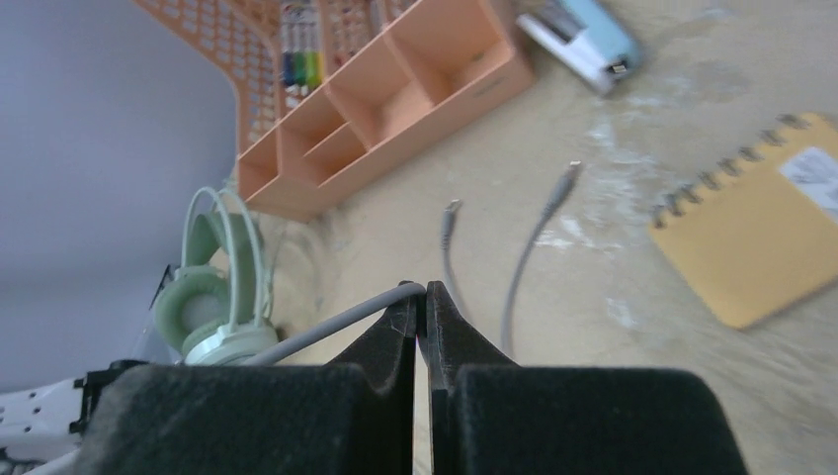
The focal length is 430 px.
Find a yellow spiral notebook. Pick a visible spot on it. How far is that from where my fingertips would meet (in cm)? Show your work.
Where the fingertips would meet: pixel (422, 288), depth: about 15.0 cm
Yellow spiral notebook: pixel (743, 228), depth: about 24.5 cm
Forward = object depth - fingertip depth = 24.5 - 15.0 = 9.5 cm
Right of the fingertips: about 18.4 cm
Down from the fingertips: about -2.5 cm
Straight-line distance = sqrt(forward^2 + right^2 + down^2) = sqrt(9.5^2 + 18.4^2 + (-2.5)^2) = 20.9 cm
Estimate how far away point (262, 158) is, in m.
0.496
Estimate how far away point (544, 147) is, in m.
0.347
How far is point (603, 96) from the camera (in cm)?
32.3
